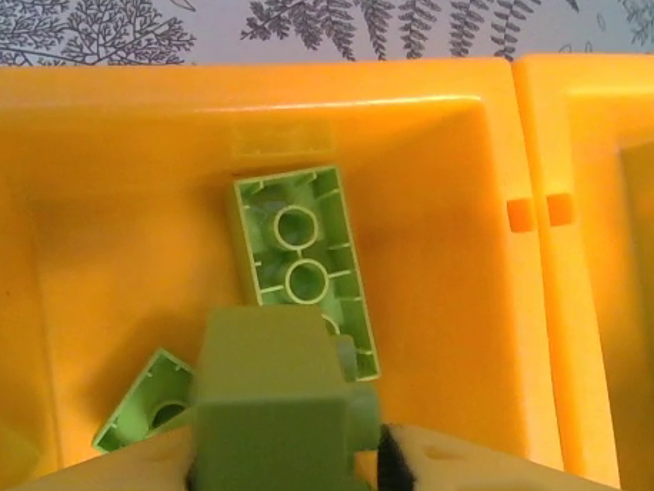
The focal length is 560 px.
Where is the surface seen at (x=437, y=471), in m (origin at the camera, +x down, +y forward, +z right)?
(0.029, 0.073, 0.014)

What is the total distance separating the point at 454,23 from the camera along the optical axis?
0.212 metres

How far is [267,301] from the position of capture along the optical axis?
158 millimetres

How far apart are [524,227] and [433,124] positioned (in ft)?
0.102

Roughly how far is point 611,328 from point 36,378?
20.4cm

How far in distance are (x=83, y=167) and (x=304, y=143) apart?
52 millimetres

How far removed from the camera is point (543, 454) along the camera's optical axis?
119mm

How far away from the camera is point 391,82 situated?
4.48 inches

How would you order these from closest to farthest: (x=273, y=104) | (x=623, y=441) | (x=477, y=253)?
(x=273, y=104)
(x=477, y=253)
(x=623, y=441)

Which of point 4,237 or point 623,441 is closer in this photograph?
point 4,237

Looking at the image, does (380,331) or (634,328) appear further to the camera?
(634,328)

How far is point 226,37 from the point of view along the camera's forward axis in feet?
0.594

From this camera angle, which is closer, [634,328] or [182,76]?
[182,76]

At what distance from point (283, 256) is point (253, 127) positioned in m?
0.055

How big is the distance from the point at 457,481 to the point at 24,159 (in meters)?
0.100

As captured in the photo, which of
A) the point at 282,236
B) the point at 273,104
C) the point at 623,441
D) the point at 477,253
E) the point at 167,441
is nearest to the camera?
the point at 167,441

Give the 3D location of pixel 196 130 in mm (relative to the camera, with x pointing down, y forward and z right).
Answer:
(-23, 110, -26)

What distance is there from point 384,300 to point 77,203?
0.096 meters

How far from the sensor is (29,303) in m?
0.137

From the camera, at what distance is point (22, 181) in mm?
128

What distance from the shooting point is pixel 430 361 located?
0.151m

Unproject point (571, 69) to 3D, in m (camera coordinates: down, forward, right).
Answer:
(-0.039, 0.127, 0.054)

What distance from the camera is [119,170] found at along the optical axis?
0.438ft
